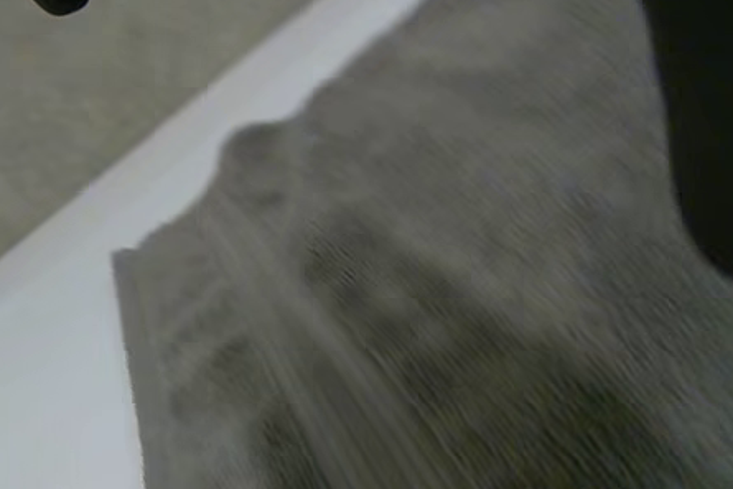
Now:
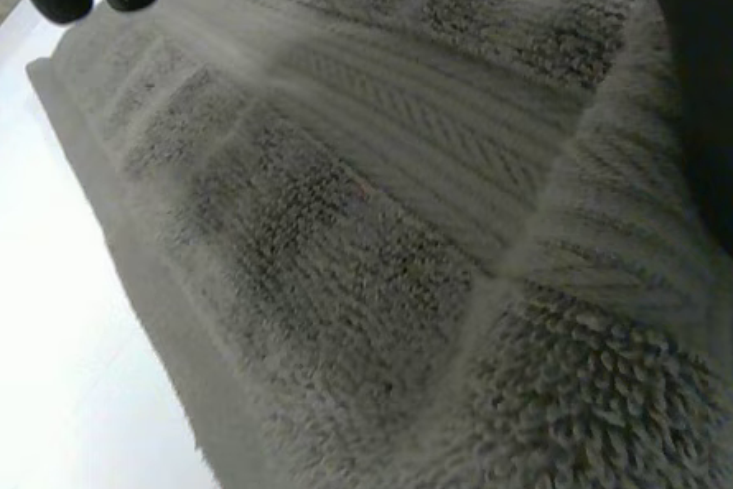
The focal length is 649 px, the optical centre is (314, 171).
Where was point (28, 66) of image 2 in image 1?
[113, 253]
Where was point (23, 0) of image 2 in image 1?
[121, 163]
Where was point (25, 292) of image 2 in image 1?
[69, 476]
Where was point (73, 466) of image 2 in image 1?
out of view
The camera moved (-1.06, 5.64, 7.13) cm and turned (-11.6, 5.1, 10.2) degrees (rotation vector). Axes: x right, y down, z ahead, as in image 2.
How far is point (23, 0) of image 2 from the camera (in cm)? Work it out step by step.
Same point in image 1: (121, 163)
Lens distortion: small
Corrected for the turn = (121, 163) rotated by (11.6, -5.1, -10.2) degrees = (42, 70)
Shift in y = 70 - 0 = 70 px
Pixels from centre = 70 - 171 = -101 px
Depth = (focal length * move down - pixels from centre * move ahead) / shift = (649 * 5.64 - (-101) * 7.13) / 70 = (3660.36 - (-720.13)) / 70 = 4380.49 / 70 = 62.6 cm
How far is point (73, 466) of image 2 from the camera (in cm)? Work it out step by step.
Same point in image 1: out of view, so can't triangulate
Depth by eye: about 17.3 cm
